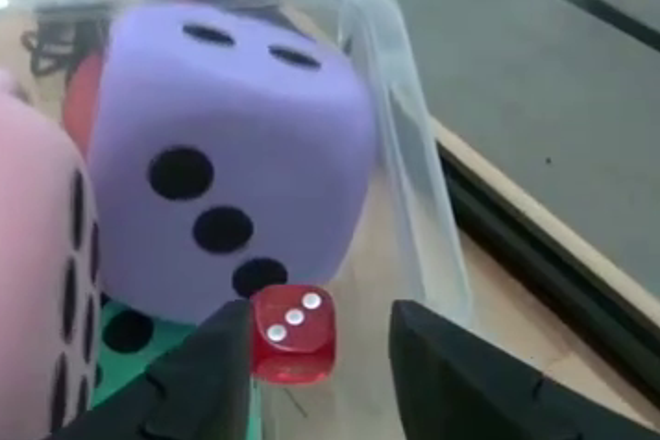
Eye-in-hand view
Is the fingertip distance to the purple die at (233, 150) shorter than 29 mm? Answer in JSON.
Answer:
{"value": false}
